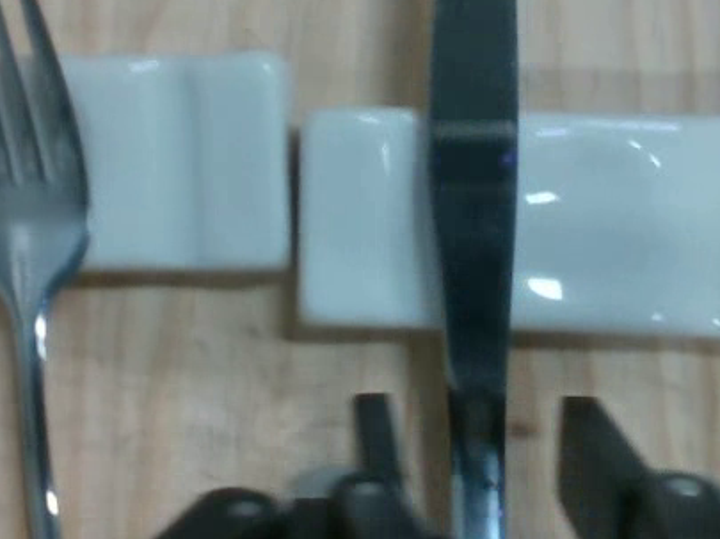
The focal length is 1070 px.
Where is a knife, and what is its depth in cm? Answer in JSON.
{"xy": [470, 191], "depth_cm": 21.7}
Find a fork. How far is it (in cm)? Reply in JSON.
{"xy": [4, 209], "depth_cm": 22.3}
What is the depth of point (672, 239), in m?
0.22
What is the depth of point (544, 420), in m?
0.24
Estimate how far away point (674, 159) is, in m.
0.22
